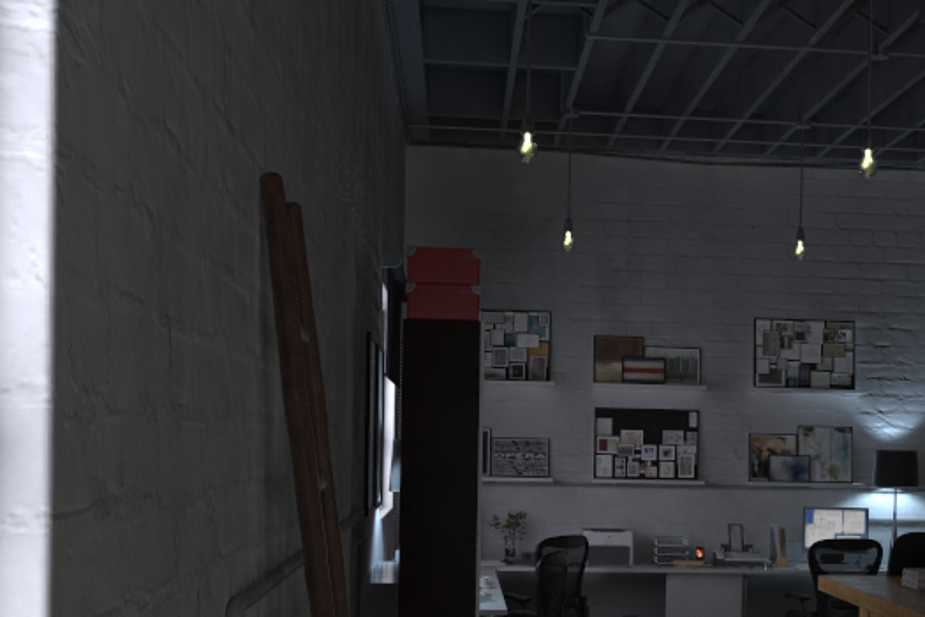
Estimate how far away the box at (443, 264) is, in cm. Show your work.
Edges: (406, 264), (480, 266)
True span: about 26.7 cm
Span in the image = sqrt((480 - 406)^2 + (266 - 264)^2) = 74 px
Focal length: about 1560 px
Distance = focal length * true span / span in the image = 1560 * 26.7 / 74 = 562.9 cm
